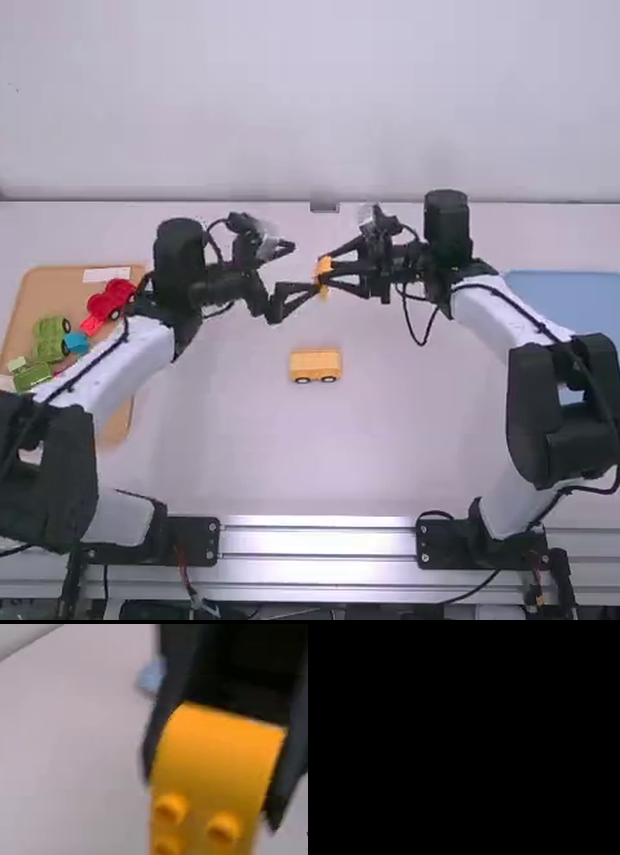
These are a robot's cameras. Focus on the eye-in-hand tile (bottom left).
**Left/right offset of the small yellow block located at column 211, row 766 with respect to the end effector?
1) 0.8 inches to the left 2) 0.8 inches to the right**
2

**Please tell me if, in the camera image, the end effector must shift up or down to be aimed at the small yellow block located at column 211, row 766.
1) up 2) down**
1

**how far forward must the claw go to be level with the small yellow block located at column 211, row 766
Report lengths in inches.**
0.4 inches.

